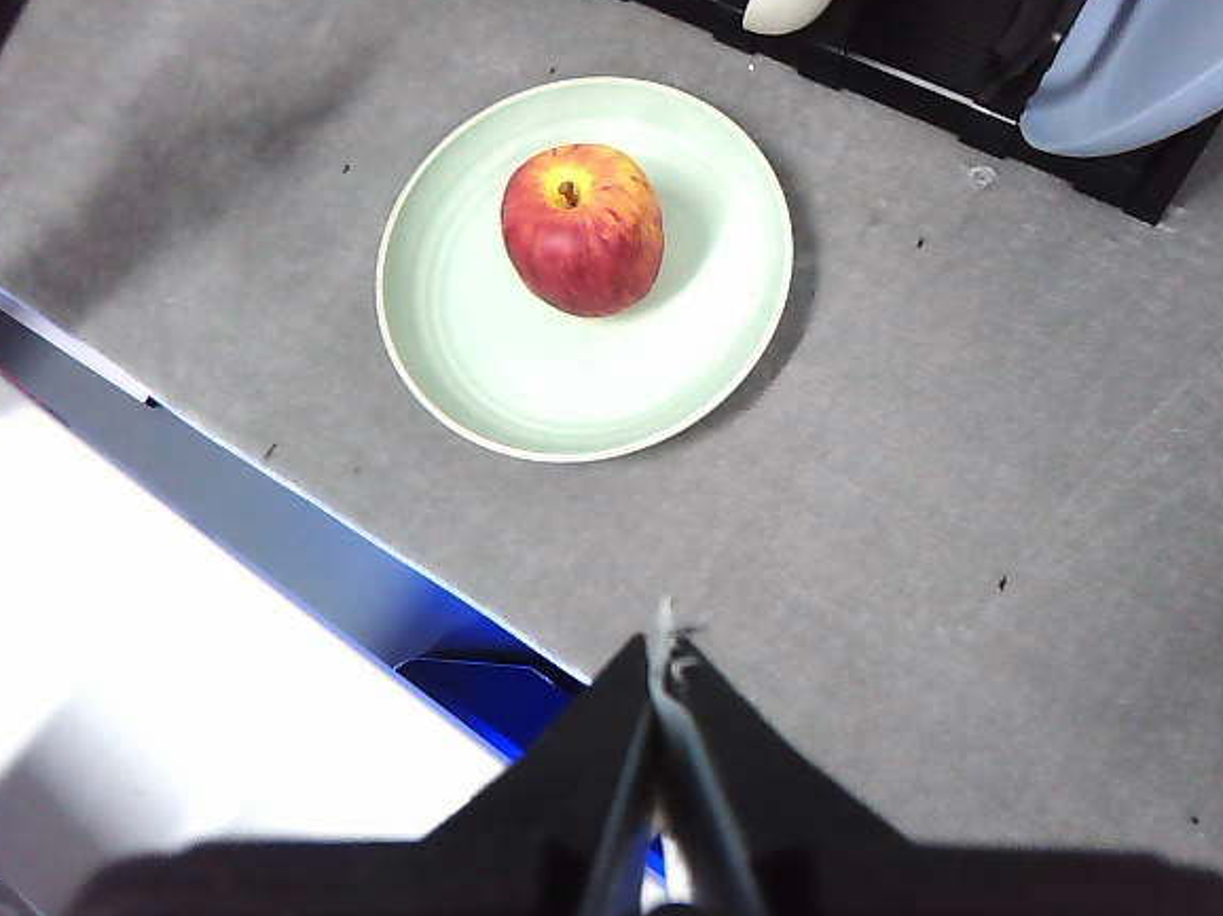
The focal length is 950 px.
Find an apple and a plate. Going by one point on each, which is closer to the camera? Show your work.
Apple: at (582, 231), depth ≈ 40.0 cm
Plate: at (686, 331), depth ≈ 45.3 cm
Compare the depths: 40.0 < 45.3
Answer: apple
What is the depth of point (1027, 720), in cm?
39.0
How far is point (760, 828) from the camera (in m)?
0.081
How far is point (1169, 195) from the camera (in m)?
0.427
